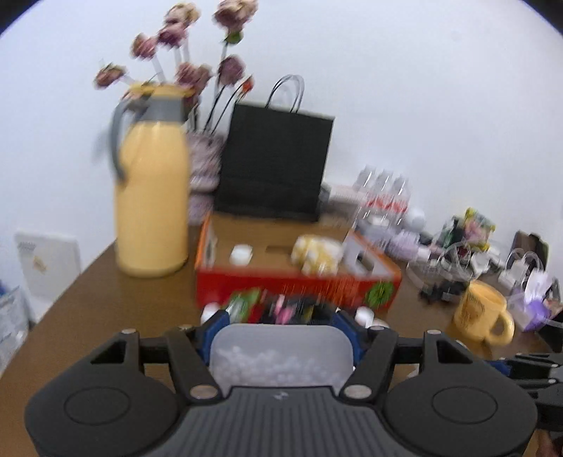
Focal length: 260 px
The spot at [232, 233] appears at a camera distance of 53.4 cm.
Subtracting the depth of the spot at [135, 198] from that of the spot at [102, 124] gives 23.8 cm.
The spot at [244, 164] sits 59.1 cm from the camera.
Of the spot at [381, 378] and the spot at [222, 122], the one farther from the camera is the spot at [222, 122].
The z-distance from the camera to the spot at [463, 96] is 61.1 cm.
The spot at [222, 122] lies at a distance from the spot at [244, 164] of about 13.6 cm.
